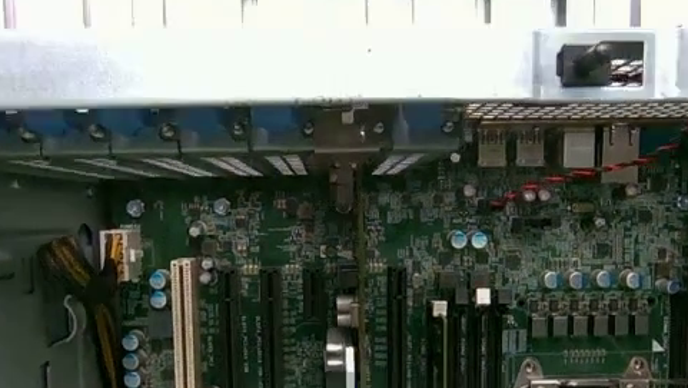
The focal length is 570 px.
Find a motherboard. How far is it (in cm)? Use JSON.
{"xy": [461, 311], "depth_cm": 27.2}
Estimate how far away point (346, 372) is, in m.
0.208
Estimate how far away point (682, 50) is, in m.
0.125
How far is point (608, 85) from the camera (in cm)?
12.6
